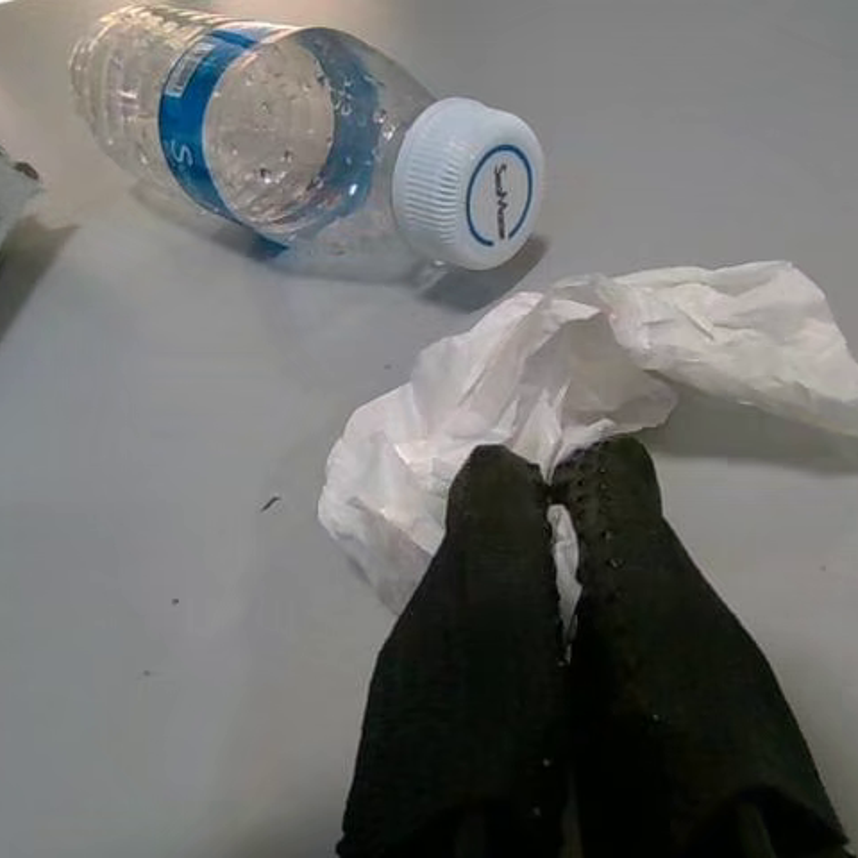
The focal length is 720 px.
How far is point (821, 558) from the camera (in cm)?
10.7
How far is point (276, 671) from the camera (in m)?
0.12
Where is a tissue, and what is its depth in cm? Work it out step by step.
Pixel: (576, 365)
Endpoints: (320, 498), (836, 326)
Size in pixels = sqrt((836 - 320)**2 + (498 - 326)**2) = 544 px
True size ~ 8.5 cm
Depth = focal length * true size / size in pixels = 720 * 8.5 / 544 = 11.2 cm
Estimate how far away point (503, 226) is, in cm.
15.8
